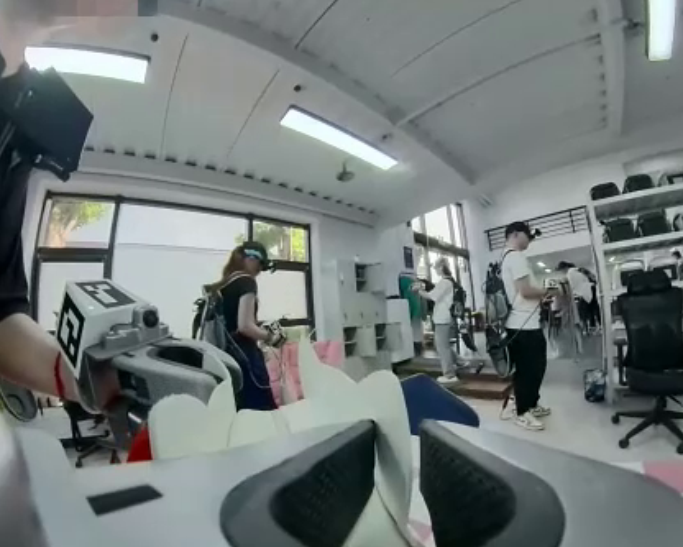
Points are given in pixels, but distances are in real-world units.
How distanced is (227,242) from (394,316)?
2812 mm

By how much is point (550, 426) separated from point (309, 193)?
4161 mm

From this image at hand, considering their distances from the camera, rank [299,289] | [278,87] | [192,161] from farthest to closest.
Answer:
[299,289] → [192,161] → [278,87]

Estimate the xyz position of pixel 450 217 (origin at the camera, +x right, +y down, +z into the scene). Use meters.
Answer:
(2.779, -1.510, 5.976)

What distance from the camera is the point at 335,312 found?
346.3 cm

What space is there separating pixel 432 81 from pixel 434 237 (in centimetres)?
426.6

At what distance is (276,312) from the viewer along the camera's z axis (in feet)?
12.140

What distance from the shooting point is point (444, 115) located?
7.254 ft

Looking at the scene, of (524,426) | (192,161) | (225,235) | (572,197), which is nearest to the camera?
(524,426)

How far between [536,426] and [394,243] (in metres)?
4.222

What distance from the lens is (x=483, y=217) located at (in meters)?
6.205

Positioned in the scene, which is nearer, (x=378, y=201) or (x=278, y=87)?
(x=278, y=87)

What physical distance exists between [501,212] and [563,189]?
2.099 m

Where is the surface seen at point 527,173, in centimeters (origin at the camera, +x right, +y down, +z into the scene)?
(238.7, -141.6, 261.6)

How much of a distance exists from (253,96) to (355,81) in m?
0.894

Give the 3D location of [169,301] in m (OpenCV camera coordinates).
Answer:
(-2.260, 0.315, 3.035)

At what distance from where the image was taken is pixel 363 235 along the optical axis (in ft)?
15.214

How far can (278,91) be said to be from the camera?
1973mm

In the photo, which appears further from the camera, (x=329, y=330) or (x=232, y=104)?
(x=329, y=330)

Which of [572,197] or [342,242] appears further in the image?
[572,197]

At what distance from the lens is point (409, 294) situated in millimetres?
4460

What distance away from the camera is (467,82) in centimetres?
174.4

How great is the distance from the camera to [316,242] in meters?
4.040
